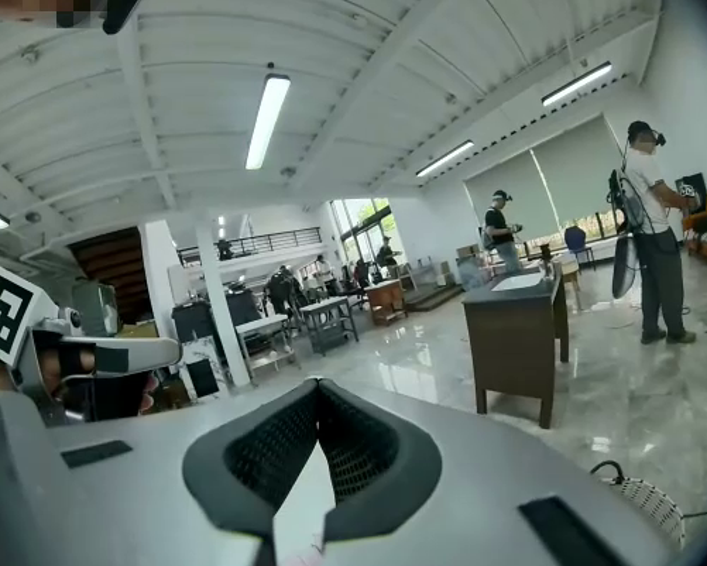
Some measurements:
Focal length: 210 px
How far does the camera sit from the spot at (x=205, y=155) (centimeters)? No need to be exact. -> 194 cm
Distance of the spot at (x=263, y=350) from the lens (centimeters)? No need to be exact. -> 305 cm
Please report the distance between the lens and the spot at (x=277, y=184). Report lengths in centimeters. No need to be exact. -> 328 cm
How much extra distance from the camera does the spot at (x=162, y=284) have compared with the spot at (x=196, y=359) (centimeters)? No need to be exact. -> 67 cm
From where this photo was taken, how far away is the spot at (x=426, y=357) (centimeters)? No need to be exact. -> 227 cm
